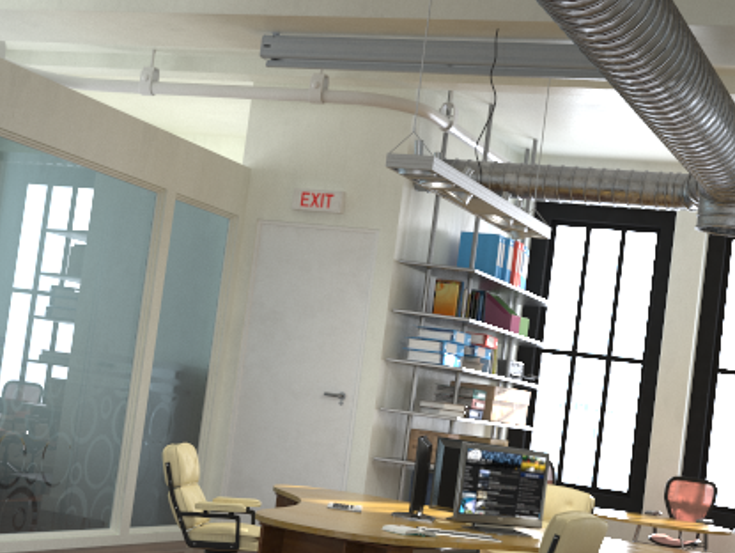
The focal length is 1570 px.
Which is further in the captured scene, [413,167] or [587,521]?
[413,167]

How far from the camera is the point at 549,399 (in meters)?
23.1

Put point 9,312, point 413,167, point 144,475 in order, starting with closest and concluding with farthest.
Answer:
point 413,167 < point 9,312 < point 144,475

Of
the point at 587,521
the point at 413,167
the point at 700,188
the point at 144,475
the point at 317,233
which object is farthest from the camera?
the point at 317,233

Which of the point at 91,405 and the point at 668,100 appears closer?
the point at 668,100

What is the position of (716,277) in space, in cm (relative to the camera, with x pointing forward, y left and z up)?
(1711, -368, -1)

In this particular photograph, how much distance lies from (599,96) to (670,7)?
5485mm

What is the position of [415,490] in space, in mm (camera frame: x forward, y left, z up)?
(10293, -299, -1389)

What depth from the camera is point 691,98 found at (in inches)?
360

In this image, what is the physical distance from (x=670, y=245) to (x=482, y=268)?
2.78m

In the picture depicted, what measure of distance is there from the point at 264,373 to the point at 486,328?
215 centimetres

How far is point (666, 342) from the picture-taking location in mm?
17025

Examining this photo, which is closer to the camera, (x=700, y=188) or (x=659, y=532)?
(x=700, y=188)

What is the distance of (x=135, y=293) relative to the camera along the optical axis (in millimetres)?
13119

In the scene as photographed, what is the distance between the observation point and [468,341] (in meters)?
14.7

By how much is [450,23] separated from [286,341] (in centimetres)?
446

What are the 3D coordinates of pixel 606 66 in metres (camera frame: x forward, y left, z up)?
(8.22, -1.22, 1.08)

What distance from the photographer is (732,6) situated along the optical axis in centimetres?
1022

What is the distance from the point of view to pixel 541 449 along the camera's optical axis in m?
23.0

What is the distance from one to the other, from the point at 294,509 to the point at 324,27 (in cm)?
369

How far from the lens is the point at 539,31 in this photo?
35.8 feet

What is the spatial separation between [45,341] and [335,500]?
257cm

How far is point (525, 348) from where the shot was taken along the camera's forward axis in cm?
1773
